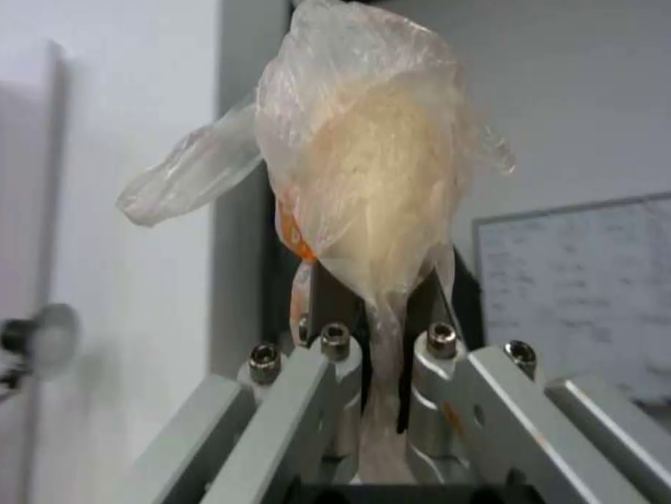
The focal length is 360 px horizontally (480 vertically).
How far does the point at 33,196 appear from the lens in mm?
992

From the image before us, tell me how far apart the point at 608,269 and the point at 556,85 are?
968 millimetres

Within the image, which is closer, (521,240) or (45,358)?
(45,358)

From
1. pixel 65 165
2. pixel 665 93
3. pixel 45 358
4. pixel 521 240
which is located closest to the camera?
pixel 45 358

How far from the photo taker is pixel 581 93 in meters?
2.10

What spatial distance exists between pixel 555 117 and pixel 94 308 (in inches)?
95.87

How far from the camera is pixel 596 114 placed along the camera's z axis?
208.1 cm

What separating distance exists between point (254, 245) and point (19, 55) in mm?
853

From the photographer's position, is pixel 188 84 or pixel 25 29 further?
pixel 25 29

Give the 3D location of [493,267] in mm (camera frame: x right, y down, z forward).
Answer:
(1122, 82, 2516)

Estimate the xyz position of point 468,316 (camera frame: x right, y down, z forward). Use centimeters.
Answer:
(64.0, 23.2, 170.6)

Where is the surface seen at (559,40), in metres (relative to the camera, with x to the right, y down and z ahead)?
(1.383, -0.978, 2.171)

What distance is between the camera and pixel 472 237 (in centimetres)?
239.7

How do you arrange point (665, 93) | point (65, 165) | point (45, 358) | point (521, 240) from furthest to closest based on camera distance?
point (521, 240)
point (665, 93)
point (65, 165)
point (45, 358)

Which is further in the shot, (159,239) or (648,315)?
(648,315)

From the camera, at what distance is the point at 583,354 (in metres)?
2.30

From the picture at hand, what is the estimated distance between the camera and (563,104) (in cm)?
213.8

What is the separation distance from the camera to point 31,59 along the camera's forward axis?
41.79 inches

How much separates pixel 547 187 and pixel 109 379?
233.0cm

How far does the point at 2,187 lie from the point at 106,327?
49.5 centimetres

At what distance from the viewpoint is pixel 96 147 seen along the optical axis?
3.240ft

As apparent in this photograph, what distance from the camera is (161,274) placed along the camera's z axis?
0.88m

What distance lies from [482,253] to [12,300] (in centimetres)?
244.7
